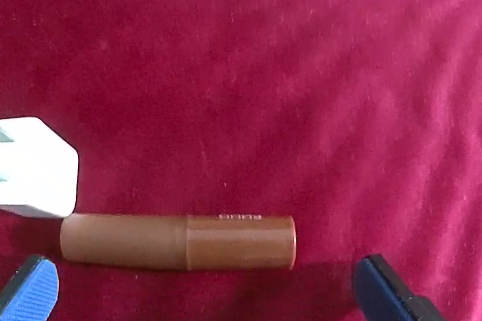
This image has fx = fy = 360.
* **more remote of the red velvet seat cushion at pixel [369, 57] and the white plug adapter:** red velvet seat cushion
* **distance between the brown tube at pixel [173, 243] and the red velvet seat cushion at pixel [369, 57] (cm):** 11
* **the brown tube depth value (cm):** 10
